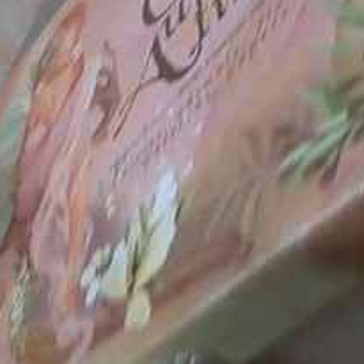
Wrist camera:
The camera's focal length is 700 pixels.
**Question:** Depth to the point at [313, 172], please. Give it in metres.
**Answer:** The estimated depth of the point at [313, 172] from the camera is 0.10 m.

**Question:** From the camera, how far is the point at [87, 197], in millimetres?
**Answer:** The depth of the point at [87, 197] is 175 mm.

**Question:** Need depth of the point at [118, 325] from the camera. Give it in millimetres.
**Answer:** In camera coordinates, the point at [118, 325] has a depth of 134 mm.

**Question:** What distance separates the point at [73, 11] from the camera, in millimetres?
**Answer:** The point at [73, 11] is at a depth of 257 mm.

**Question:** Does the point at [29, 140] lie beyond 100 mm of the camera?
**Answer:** Yes.

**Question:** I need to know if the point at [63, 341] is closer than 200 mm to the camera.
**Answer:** Yes.

